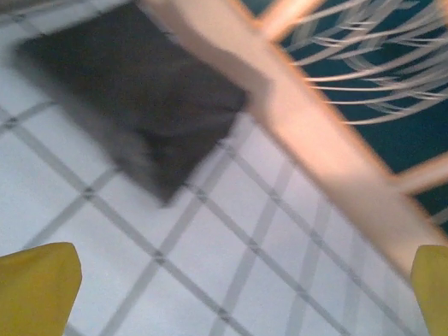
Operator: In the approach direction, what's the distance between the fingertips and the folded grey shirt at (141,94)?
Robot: around 30.0 centimetres
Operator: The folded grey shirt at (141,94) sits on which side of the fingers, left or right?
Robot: left
